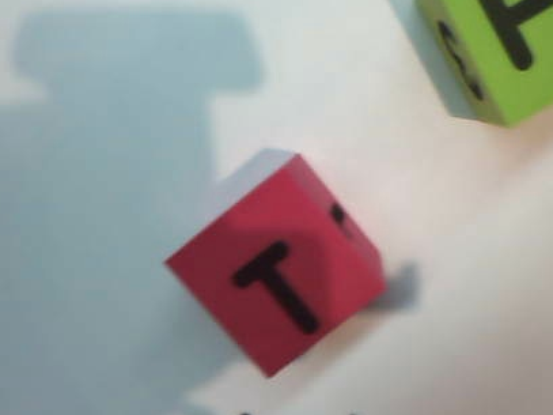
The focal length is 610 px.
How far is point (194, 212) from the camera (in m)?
0.241
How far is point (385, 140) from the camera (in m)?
0.236
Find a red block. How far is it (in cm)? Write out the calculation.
Location: (284, 266)
Edge pixels: (232, 207), (330, 329)
Size in pixels = √((330 - 232)² + (329 - 207)²) = 156 px
Actual size ≈ 4.9 cm
Distance from the camera = focal length × actual size / size in pixels = 610 × 4.9 / 156 = 19.2 cm
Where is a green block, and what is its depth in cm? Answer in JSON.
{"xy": [531, 14], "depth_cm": 18.1}
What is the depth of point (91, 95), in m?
0.234
